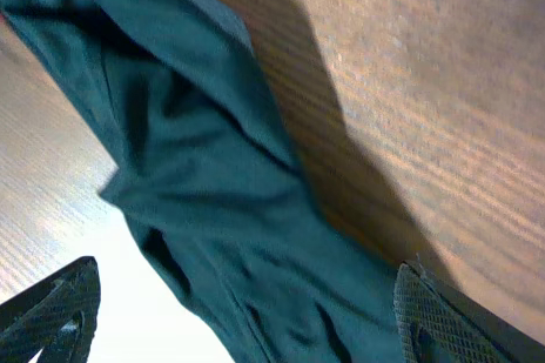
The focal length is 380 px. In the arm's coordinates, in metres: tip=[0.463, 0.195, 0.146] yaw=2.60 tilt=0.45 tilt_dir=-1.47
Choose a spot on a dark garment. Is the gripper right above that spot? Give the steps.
Dark garment: pixel (184, 116)
Going straight down, the gripper lands at: (313, 194)
Gap right in the image ≈ -0.080 m
Gap up in the image ≈ 0.045 m
Image right, in the arm's axes = (cos(yaw), sin(yaw)) = (cos(2.60), sin(2.60)) = (-0.857, 0.516)
Image up, in the arm's axes = (-sin(yaw), cos(yaw)) = (-0.516, -0.857)
Move = gap right * image right + gap up * image up = -0.080 * (-0.857, 0.516) + 0.045 * (-0.516, -0.857) = (0.045, -0.080) m
New position = tip + move = (0.463, 0.195) + (0.045, -0.080) = (0.508, 0.115) m
Length of the move = sqrt(0.045^2 + (-0.080)^2) = 0.092 m
Lined up (within 0.02 m)? 0.092 >= 0.02, so no
